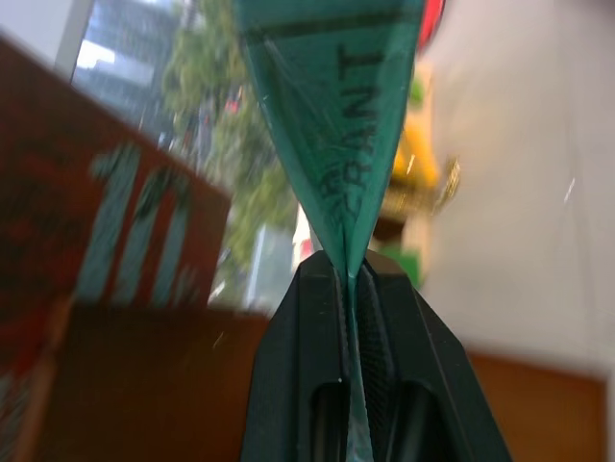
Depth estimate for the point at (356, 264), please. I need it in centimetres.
Depth: 8 cm.
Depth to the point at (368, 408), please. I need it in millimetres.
Roughly 70 mm from the viewpoint.
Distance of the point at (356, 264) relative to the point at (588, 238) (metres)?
roughly 0.31 m
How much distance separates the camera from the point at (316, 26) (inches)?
It's 4 in away.
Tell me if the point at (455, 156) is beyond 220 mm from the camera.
yes
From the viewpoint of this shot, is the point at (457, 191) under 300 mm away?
no
